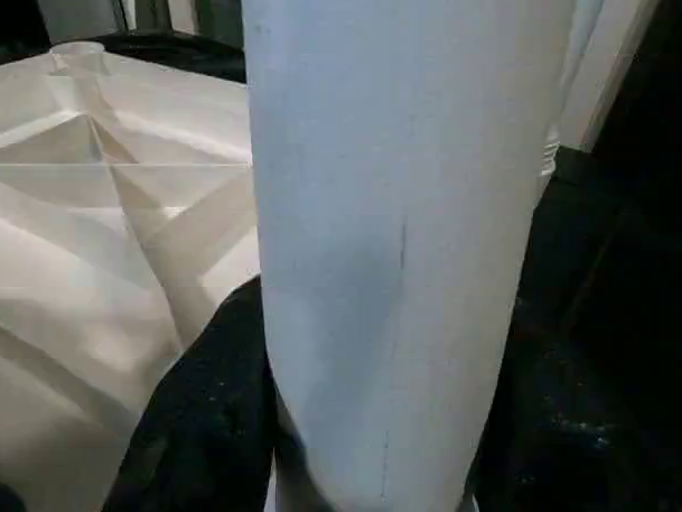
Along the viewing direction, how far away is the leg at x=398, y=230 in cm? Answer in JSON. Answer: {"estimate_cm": 5.1}
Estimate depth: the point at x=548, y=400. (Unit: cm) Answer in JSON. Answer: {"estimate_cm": 6.1}
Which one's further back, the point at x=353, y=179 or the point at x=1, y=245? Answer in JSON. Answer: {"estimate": "point at x=1, y=245"}
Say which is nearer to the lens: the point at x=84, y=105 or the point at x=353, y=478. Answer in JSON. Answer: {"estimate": "point at x=353, y=478"}
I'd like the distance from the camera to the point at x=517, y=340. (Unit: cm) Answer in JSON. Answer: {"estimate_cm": 7.1}
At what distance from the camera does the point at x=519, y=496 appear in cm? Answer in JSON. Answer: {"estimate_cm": 6.4}
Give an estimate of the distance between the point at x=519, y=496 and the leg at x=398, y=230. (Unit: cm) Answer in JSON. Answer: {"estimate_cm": 4.5}
